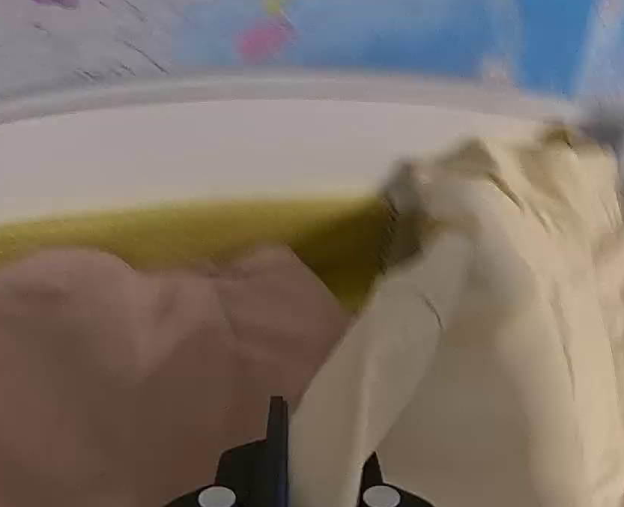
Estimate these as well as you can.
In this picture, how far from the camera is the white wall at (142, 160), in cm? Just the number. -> 31
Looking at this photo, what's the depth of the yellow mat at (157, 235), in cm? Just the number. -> 33
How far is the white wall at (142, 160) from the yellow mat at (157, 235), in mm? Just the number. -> 60
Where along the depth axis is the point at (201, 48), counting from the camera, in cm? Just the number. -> 27
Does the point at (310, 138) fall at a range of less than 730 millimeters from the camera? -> yep
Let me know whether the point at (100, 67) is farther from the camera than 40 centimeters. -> nope
